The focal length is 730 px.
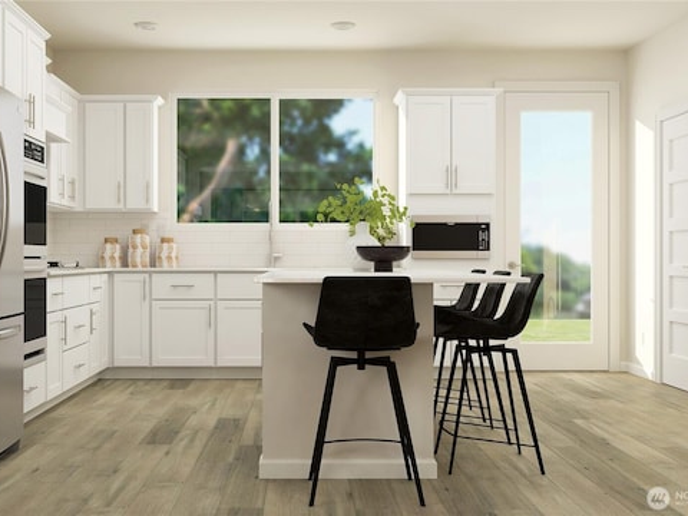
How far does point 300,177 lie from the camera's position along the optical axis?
692 centimetres

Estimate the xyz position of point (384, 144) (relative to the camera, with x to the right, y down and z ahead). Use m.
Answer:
(0.38, -1.07, 6.91)

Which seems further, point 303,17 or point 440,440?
point 303,17

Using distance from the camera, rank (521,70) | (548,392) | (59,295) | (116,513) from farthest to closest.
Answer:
1. (521,70)
2. (548,392)
3. (59,295)
4. (116,513)

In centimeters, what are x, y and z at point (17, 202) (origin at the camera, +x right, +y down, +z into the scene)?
(-163, -28, 358)

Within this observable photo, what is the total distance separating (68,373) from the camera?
505 centimetres

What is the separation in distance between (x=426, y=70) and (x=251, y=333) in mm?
2935

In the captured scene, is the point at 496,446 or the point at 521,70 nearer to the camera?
the point at 496,446

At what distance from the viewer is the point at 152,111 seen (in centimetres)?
651

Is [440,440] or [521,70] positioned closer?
[440,440]

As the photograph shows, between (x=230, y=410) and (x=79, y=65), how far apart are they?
3.74 m

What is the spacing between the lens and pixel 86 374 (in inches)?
216

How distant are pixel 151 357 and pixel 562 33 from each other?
4.49 metres

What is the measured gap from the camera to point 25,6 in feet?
17.9

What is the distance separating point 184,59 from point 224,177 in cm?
115

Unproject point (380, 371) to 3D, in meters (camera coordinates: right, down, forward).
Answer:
(0.17, 0.54, 3.48)

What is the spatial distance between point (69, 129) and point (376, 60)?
112 inches

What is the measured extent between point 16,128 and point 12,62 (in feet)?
3.22

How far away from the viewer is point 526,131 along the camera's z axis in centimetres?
694

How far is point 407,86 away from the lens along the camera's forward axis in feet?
22.7

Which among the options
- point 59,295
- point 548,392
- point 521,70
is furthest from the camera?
point 521,70

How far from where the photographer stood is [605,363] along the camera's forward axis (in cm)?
695

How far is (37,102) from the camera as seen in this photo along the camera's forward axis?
4897mm
